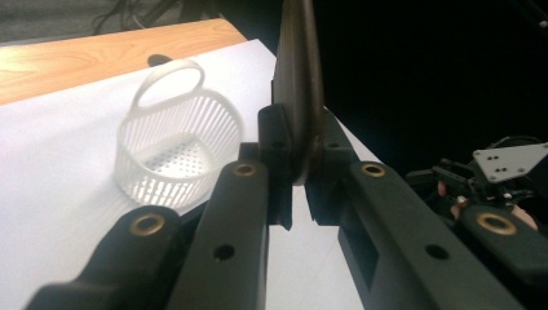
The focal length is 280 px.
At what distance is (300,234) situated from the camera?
402 mm

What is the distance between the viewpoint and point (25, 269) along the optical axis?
238mm

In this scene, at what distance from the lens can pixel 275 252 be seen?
1.202 feet

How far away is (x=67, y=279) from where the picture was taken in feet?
0.814

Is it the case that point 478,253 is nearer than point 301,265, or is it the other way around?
point 478,253

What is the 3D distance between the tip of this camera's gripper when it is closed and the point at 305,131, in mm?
22

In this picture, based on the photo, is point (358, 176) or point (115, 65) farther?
point (115, 65)

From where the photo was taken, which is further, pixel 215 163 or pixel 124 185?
pixel 215 163

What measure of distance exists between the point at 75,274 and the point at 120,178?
0.095 m

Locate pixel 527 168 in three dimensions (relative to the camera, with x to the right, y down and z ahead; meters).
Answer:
(0.310, 0.016, 0.339)

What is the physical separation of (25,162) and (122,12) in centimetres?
143.5

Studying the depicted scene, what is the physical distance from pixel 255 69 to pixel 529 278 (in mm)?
566

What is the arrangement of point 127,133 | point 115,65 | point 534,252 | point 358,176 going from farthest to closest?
point 115,65
point 127,133
point 358,176
point 534,252

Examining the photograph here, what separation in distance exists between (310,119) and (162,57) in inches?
18.83

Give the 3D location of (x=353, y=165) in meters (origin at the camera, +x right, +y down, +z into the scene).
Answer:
(0.024, 0.003, 0.084)

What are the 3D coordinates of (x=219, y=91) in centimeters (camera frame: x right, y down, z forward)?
(-9.5, -11.0, 48.2)

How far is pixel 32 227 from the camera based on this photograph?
255 mm

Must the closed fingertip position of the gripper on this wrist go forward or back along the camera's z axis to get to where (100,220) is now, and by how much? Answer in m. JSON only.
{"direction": "forward", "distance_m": 0.178}

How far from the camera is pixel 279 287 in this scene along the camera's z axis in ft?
1.127

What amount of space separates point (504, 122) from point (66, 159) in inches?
44.80

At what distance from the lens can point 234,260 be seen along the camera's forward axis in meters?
0.054

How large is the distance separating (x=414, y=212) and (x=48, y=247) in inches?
12.28

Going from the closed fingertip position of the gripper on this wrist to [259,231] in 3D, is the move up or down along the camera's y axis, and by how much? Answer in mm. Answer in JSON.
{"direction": "down", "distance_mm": 21}

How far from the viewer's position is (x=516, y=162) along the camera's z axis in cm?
35.0

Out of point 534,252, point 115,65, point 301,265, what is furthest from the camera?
point 115,65

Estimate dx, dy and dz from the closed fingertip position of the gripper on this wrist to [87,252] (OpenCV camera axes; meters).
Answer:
(-0.183, 0.098, 0.158)

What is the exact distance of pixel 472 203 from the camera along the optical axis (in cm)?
40.2
